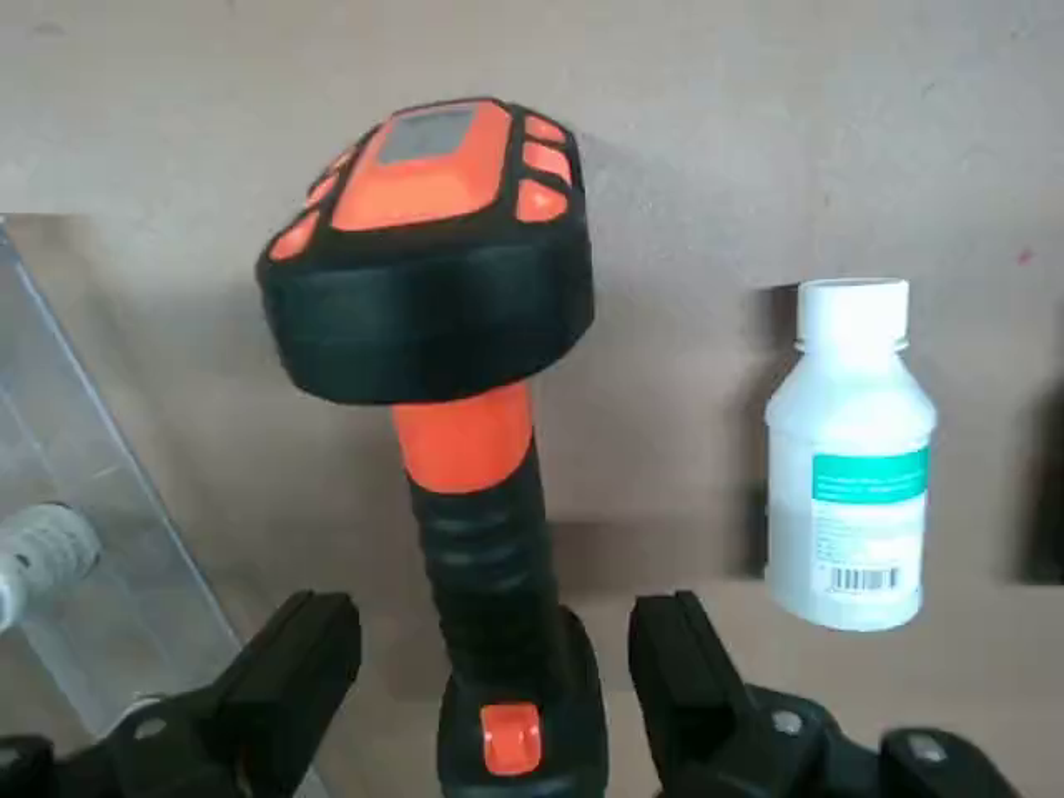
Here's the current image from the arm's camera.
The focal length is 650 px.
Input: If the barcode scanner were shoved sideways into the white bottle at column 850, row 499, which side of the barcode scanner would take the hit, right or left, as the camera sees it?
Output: Right.
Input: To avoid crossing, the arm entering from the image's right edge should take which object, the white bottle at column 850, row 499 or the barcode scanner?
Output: The white bottle.
